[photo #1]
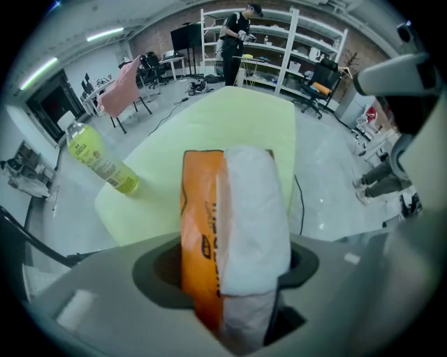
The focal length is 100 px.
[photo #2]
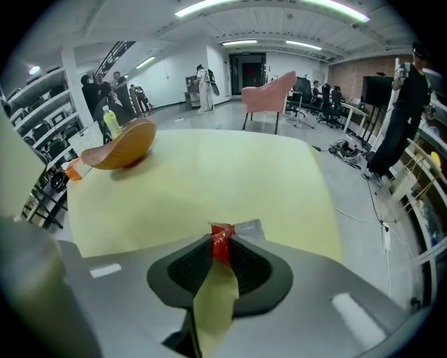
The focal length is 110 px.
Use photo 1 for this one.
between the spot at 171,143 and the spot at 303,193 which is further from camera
The spot at 303,193.

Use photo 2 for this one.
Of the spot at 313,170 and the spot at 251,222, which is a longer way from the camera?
The spot at 313,170.

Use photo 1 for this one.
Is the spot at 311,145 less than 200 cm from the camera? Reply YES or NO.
YES.

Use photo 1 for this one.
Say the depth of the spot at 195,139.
31.0 cm.

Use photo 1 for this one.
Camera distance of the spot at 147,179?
23.6 cm.

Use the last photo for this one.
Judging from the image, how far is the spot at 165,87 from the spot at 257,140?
555.5 cm.

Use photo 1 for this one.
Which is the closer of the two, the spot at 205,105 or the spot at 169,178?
The spot at 169,178.

